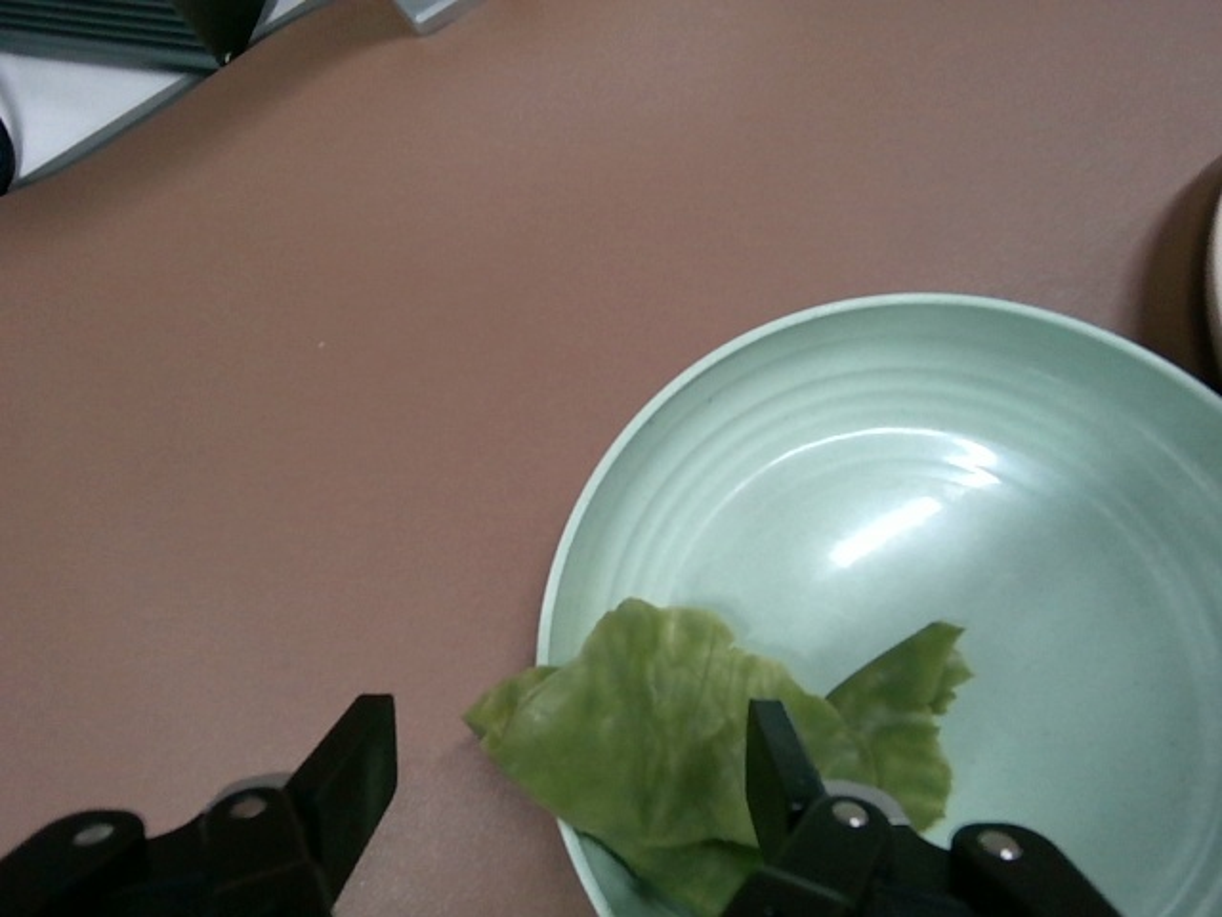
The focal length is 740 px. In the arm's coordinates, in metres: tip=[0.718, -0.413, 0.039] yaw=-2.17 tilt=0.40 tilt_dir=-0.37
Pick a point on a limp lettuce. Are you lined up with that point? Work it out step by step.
Limp lettuce: pixel (625, 740)
Where the gripper would land: (570, 746)
Offset right in the image ≈ 0.012 m
Offset up in the image ≈ 0.001 m
Image right, in the arm's axes = (cos(yaw), sin(yaw)) = (cos(-2.17), sin(-2.17)) = (-0.564, -0.826)
Image up, in the arm's axes = (-sin(yaw), cos(yaw)) = (0.826, -0.564)
Move = offset right × image right + offset up × image up = 0.012 × (-0.564, -0.826) + 0.001 × (0.826, -0.564) = (-0.006, -0.010) m
Goal = tip + move = (0.718, -0.413) + (-0.006, -0.010) = (0.712, -0.423) m
Distance to move = √((-0.006)² + (-0.010)²) = 0.012 m
Lined up (within 0.02 m)? 0.012 < 0.02, so yes
